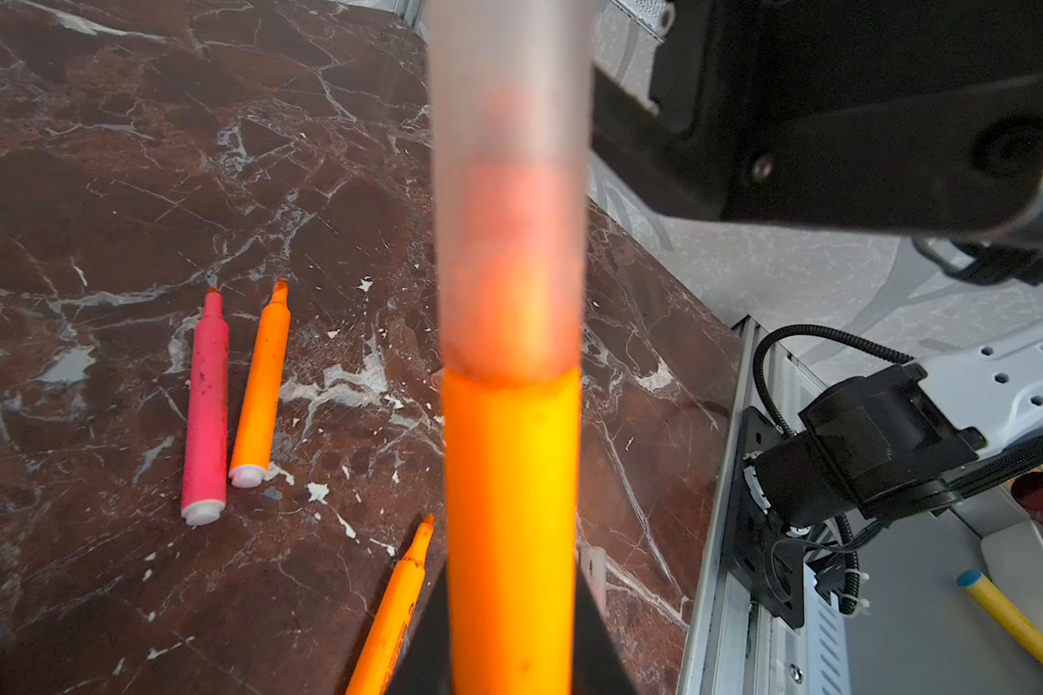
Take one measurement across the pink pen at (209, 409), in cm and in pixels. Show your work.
True span ≈ 11.9 cm
Edge pixels: (202, 524), (218, 292)
Span in pixels = √((218 − 202)² + (524 − 292)²) = 233 px
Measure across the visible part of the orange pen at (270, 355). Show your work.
True span ≈ 12.1 cm
Edge pixels: (245, 487), (285, 278)
Span in pixels = √((285 − 245)² + (487 − 278)²) = 213 px
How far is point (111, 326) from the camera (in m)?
0.217
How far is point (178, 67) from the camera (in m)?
0.355
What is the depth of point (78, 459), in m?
0.180
